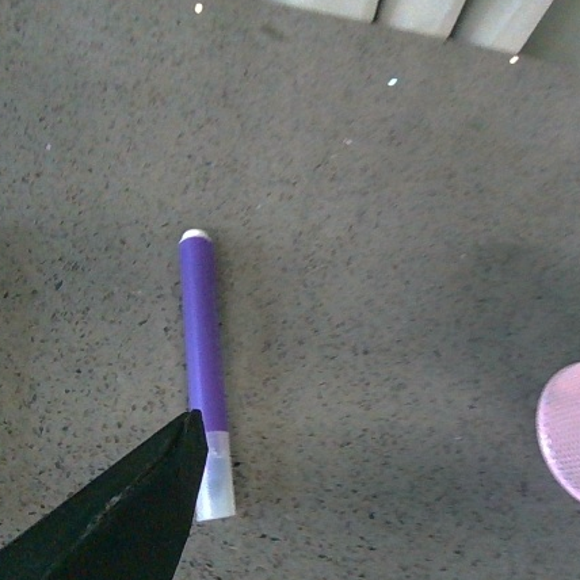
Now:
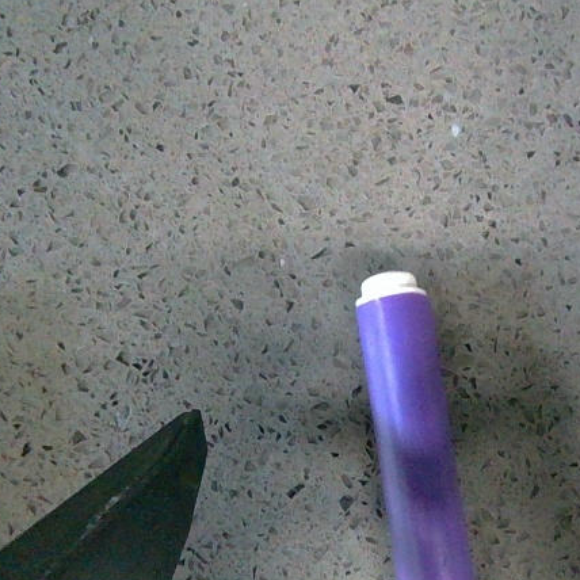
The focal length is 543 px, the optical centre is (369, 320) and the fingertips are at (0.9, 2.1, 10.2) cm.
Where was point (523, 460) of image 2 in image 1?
[251, 318]
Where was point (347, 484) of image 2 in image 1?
[168, 322]
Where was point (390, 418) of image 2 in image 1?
[191, 295]
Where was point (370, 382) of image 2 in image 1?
[183, 280]
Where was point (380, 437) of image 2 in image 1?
[184, 297]
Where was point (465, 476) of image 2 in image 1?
[224, 322]
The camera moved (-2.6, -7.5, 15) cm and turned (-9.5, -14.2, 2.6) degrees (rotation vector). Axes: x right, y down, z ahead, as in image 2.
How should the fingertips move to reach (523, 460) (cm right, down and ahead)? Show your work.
Same point in image 1: (251, 318)
Lens distortion: small
With the camera's turn undone = (251, 318) rotated by (9.5, 14.2, -2.6) degrees = (385, 230)
Disparity in y = 230 - 460 = -230 px
Pixels from centre = 230 - 320 = -90 px
Depth = (focal length * move down - pixels from centre * move ahead) / disparity = (543 * (-7.5) - (-90) * 15) / (-230) = (-4072.5 - (-1350)) / (-230) = -2722.5 / (-230) = 11.8 cm
Right of the camera = (x - centre x) * depth / focal length = (523 - 369) * 11.8 / 543 = 3.3 cm
Down from the camera = (y - centre y) * depth / focal length = (460 - 320) * 11.8 / 543 = 3.0 cm
Offset = (right, down, depth) - fingertips = (3.3, 3.0, 11.8) - (0.9, 2.1, 10.2) = (2.4, 0.9, 1.6) cm
Between the fingers? maybe
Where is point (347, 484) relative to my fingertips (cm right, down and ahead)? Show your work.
Same point in image 1: (168, 322)
Lens distortion: small
With the camera's turn undone = (168, 322) rotated by (9.5, 14.2, -2.6) degrees = (308, 239)
Disparity in y = 239 - 484 = -245 px
Pixels from centre = 239 - 320 = -81 px
Depth = (focal length * move down - pixels from centre * move ahead) / disparity = (543 * (-7.5) - (-81) * 15) / (-245) = (-4072.5 - (-1215)) / (-245) = -2857.5 / (-245) = 11.7 cm
Right of the camera = (x - centre x) * depth / focal length = (347 - 369) * 11.7 / 543 = -0.5 cm
Down from the camera = (y - centre y) * depth / focal length = (484 - 320) * 11.7 / 543 = 3.5 cm
Offset = (right, down, depth) - fingertips = (-0.5, 3.5, 11.7) - (0.9, 2.1, 10.2) = (-1.4, 1.4, 1.5) cm
Between the fingers? no
